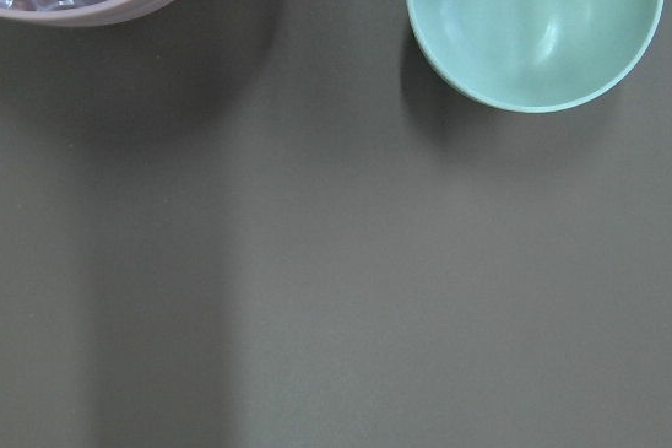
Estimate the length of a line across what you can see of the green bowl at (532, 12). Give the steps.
True size ≈ 13.2 cm
Opposite edges: (410, 16), (659, 16)
Size in pixels = 659 - 410 = 249 px
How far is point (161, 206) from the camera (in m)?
0.354
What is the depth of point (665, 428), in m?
0.363
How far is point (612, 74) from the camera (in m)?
0.304
